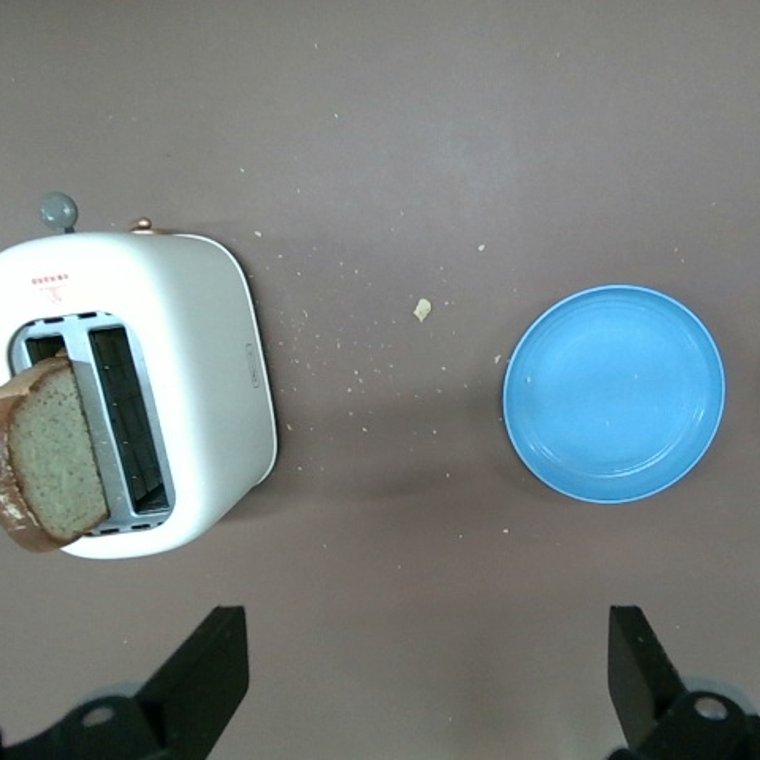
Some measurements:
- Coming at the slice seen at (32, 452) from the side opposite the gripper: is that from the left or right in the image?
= left
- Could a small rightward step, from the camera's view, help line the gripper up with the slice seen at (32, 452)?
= no
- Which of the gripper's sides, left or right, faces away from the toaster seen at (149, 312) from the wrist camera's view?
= right
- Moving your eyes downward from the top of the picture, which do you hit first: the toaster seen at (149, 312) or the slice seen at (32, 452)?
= the toaster
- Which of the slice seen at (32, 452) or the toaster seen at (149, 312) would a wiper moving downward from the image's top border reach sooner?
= the toaster
